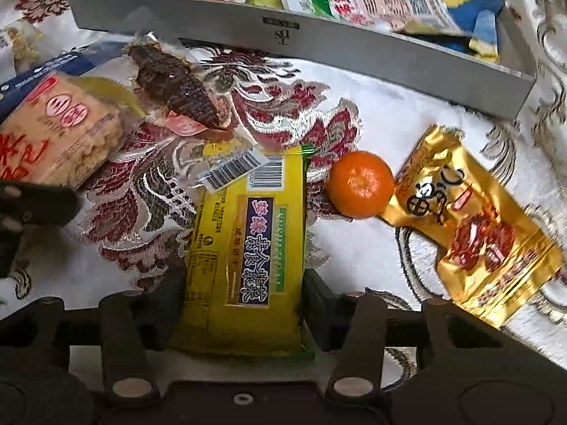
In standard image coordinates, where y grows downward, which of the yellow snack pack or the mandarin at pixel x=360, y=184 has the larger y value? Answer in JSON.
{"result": "the yellow snack pack"}
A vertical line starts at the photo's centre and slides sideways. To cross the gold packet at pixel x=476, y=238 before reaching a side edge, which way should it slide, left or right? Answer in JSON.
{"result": "right"}
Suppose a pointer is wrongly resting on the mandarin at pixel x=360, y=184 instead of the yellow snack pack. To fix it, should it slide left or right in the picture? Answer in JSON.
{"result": "left"}
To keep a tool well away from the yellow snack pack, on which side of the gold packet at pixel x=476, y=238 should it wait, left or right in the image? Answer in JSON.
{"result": "right"}
